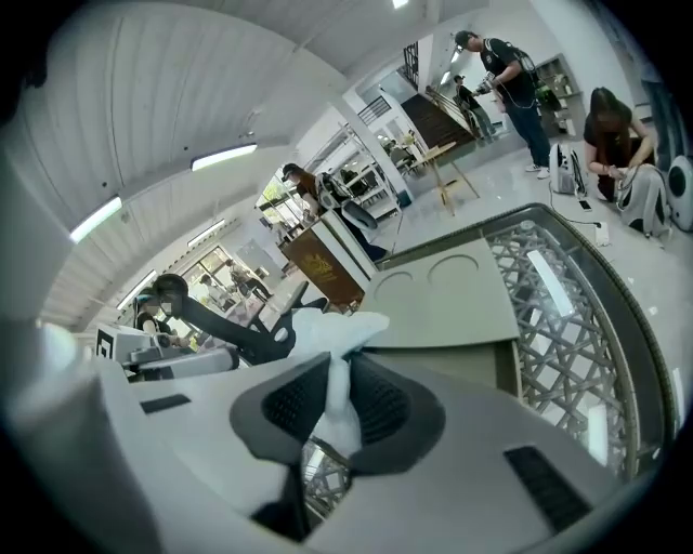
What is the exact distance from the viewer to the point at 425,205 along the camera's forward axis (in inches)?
96.55

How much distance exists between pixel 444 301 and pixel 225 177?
4139 mm

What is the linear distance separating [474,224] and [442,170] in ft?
10.641

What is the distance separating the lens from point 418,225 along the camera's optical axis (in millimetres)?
2059

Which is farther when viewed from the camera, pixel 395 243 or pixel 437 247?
pixel 395 243

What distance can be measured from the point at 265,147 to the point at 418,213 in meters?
3.216

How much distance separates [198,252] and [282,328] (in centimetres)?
536.2

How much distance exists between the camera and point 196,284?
4.084m

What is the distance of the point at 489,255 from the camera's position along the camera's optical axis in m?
0.191

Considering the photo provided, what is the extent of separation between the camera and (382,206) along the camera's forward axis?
327.1cm

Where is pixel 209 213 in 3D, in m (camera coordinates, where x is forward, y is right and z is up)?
(3.249, -3.384, 1.492)

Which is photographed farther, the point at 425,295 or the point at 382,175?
the point at 382,175

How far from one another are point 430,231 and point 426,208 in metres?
0.820

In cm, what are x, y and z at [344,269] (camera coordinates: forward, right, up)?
(36.7, -0.1, 0.8)

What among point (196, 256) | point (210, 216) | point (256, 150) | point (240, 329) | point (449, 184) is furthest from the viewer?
point (196, 256)

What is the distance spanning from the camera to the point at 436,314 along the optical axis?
0.193 m

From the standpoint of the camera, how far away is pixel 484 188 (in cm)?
158.6

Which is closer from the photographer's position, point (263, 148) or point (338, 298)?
point (338, 298)

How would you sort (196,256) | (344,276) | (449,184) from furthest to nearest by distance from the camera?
(196,256), (449,184), (344,276)

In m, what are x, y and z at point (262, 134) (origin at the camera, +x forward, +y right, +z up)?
(2.359, -1.577, 2.656)

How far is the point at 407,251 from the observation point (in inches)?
17.61

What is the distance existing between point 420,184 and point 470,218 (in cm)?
197.4

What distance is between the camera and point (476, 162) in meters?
2.170
